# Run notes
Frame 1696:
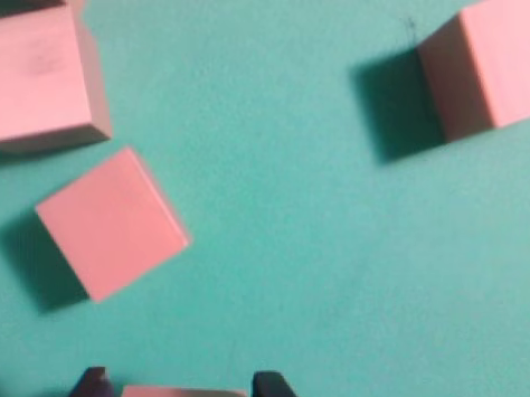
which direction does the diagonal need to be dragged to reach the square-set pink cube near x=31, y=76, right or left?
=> left
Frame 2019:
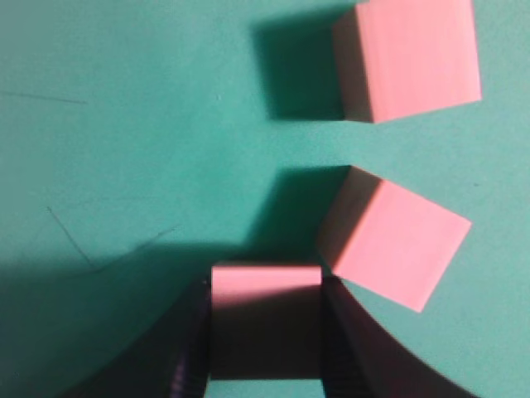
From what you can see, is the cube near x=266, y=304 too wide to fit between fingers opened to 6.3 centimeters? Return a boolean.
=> false
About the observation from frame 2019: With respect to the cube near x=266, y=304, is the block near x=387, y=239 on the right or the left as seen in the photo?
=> right
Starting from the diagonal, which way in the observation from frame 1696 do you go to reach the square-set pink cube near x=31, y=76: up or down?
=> up
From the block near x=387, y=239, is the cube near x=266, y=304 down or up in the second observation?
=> down
